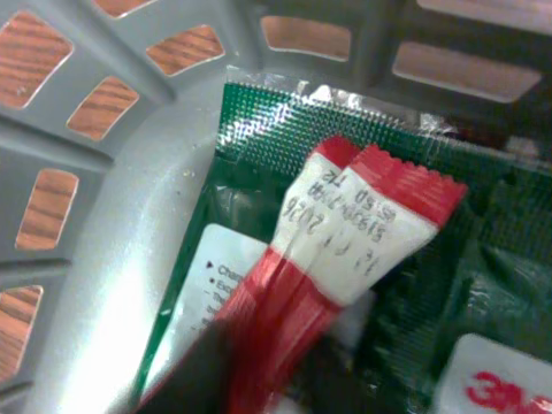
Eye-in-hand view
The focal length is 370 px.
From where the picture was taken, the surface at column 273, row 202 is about 0.094 m away.
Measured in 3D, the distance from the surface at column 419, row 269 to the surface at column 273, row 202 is 0.038 m.
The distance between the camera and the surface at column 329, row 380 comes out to 0.062 m.
